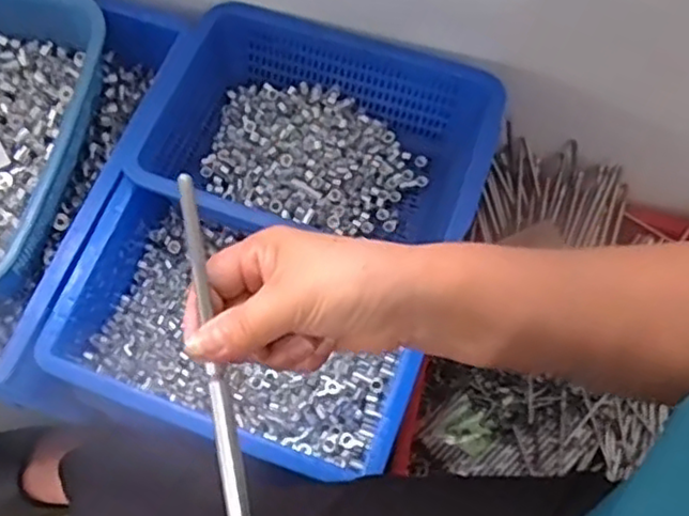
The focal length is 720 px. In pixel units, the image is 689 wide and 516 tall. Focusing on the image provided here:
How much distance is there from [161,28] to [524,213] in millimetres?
462

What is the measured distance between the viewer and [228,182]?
72.6 cm

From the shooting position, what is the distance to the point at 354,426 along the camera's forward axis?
0.633 metres

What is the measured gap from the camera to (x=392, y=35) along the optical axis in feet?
2.468

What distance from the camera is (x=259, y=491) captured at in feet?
1.462

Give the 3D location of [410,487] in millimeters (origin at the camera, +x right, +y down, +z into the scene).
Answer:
(43, 152, 478)

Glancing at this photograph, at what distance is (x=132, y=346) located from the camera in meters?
0.663

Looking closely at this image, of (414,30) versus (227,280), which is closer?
(227,280)

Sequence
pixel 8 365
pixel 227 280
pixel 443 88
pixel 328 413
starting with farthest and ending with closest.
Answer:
1. pixel 443 88
2. pixel 328 413
3. pixel 8 365
4. pixel 227 280

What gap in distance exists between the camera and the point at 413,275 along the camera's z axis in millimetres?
361

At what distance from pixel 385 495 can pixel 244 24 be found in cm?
49.2

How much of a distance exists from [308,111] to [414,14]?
14.1cm

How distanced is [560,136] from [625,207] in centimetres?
13.1

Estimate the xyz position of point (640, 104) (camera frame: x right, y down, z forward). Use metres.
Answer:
(0.284, -0.149, 0.728)

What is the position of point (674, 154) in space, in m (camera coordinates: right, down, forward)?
(0.336, -0.106, 0.774)

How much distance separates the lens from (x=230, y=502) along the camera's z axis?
356mm

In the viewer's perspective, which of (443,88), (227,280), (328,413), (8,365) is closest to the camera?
(227,280)

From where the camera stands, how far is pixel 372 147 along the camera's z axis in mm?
761

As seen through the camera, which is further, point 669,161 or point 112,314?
point 669,161

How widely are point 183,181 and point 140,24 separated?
0.441 metres

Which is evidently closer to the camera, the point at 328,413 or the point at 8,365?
the point at 8,365

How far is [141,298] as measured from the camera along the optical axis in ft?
2.257

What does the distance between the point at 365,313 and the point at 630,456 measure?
1.634ft
